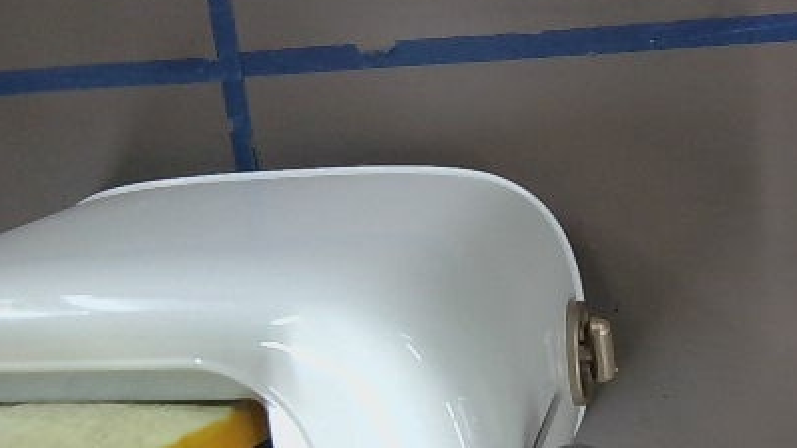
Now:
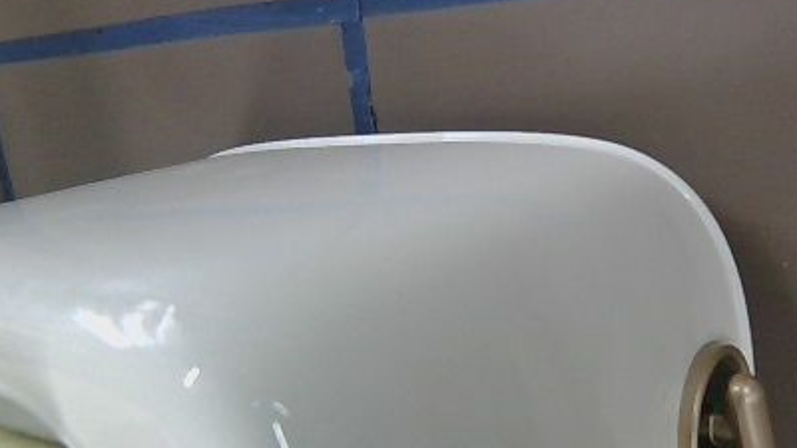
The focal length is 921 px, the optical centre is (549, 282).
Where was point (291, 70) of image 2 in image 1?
[170, 119]
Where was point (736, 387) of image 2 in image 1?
[594, 325]
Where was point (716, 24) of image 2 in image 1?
[541, 89]
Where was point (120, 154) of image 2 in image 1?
out of view
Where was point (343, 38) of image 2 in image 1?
[225, 93]
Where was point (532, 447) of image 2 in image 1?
[517, 363]
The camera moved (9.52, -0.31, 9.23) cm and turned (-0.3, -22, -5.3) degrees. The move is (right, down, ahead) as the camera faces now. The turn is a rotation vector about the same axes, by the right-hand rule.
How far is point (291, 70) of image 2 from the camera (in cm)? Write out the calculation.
In image 1: (170, 119)
Lens distortion: small
Without the rotation = (170, 119) rotated by (0.3, 22, 5.3) degrees = (558, 110)
Shift in x = 558 − 291 = 267 px
Pixels from centre = 558 − 549 = 9 px
Depth = (focal length × move right − pixels from centre × move ahead) / shift = (921 × 9.52 − 9 × 9.23) / 267 = (8767.92 − 83.07) / 267 = 8684.85 / 267 = 32.5 cm
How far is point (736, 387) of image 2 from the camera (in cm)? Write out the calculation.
In image 1: (594, 325)
Lens distortion: small
Without the rotation = (594, 325) rotated by (0.3, 22, 5.3) degrees = (969, 346)
Shift in x = 969 − 736 = 233 px
Pixels from centre = 969 − 549 = 420 px
Depth = (focal length × move right − pixels from centre × move ahead) / shift = (921 × 9.52 − 420 × 9.23) / 233 = (8767.92 − 3876.6) / 233 = 4891.32 / 233 = 21.0 cm
